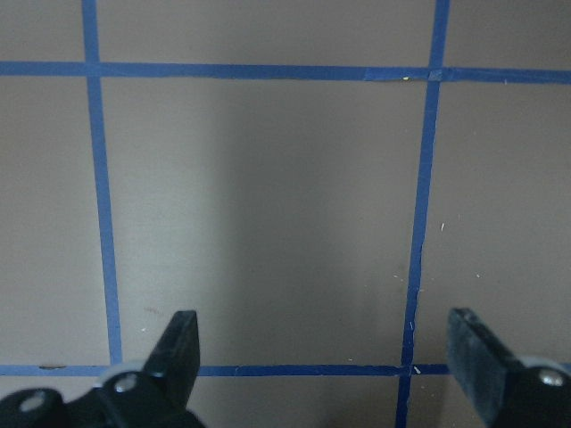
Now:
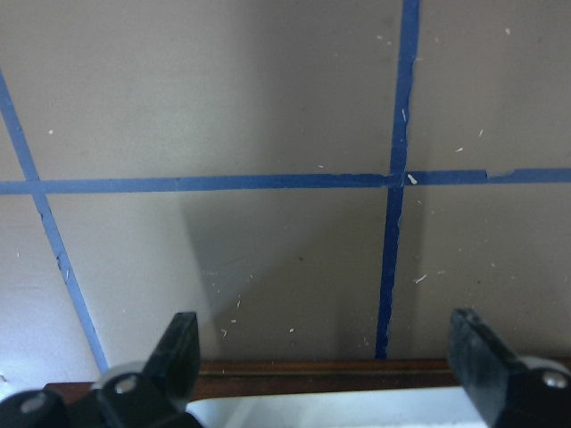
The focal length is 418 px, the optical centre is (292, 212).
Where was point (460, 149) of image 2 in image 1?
hidden
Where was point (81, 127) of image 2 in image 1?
hidden
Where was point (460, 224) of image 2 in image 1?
[454, 404]
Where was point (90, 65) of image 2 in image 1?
[188, 284]
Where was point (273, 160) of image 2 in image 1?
[315, 354]
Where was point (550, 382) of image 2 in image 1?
on the gripper
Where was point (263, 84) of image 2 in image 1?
[313, 301]
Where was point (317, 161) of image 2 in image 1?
[347, 355]
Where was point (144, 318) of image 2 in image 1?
out of view
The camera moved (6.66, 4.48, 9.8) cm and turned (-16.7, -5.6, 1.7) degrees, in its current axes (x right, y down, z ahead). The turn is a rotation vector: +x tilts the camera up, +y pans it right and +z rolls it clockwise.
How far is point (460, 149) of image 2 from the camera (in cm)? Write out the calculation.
Same point in image 1: hidden, so can't triangulate
Depth by eye ≈ 24.7 cm
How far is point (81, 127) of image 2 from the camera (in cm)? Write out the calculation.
Same point in image 1: hidden, so can't triangulate
Depth by eye ≈ 25.5 cm
